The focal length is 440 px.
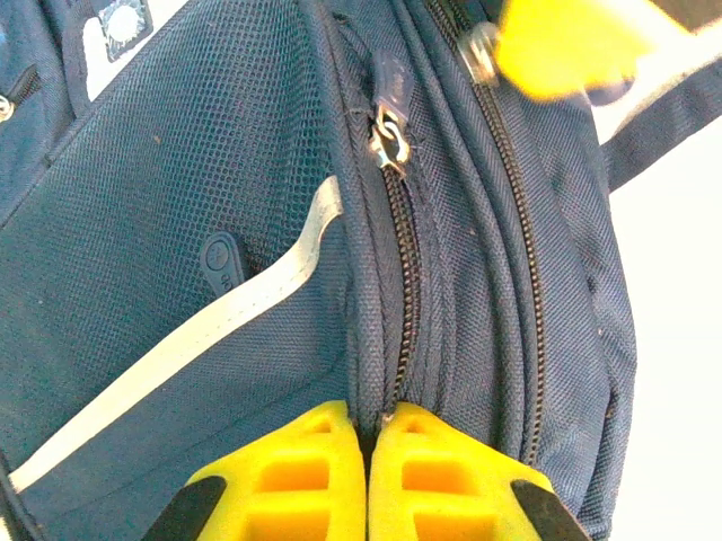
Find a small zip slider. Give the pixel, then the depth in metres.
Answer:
(389,142), 0.091 metres

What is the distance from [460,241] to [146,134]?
93 mm

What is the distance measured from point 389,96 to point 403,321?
4.7 cm

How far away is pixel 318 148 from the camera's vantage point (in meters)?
0.094

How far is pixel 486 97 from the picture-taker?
0.101 metres

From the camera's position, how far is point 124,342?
0.137 m

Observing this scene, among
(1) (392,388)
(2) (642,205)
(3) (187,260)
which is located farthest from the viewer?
(2) (642,205)

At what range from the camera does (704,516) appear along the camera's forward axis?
189 millimetres

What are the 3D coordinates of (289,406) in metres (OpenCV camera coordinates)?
(-0.018, 0.034, 0.110)

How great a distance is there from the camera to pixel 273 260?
10.5 centimetres

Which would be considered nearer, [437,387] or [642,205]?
[437,387]

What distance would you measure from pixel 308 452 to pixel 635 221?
0.193 meters

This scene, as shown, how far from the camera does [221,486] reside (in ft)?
0.200

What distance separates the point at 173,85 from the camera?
114 mm

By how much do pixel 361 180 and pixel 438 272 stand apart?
0.081 feet

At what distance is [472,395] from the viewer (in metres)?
0.092

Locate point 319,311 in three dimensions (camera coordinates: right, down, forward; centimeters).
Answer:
(-0.9, 0.9, 9.6)
